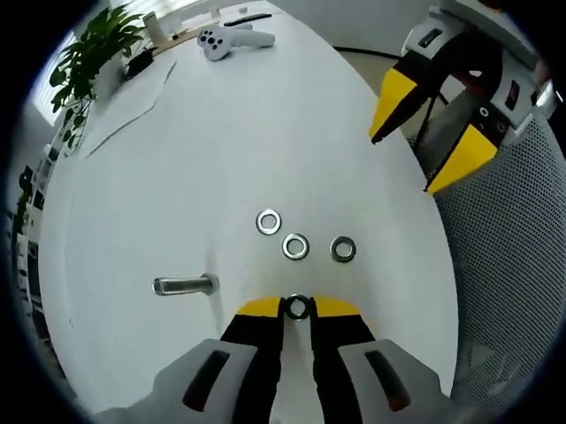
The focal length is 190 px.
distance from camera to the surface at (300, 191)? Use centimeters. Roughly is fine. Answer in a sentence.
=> The range from the camera to the surface at (300, 191) is 15 cm.
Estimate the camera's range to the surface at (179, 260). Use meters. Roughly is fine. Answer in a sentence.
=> The distance from the camera to the surface at (179, 260) is 0.13 m.
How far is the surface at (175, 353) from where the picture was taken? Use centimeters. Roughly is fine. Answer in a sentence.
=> The estimated depth of the surface at (175, 353) from the camera is 11 cm.
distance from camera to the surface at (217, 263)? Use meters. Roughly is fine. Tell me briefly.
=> The surface at (217, 263) is at a depth of 0.13 m.
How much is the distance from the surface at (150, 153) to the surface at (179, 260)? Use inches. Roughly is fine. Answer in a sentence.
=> The actual distance between the surface at (150, 153) and the surface at (179, 260) is close to 6 in.
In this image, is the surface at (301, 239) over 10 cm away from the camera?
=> Yes.
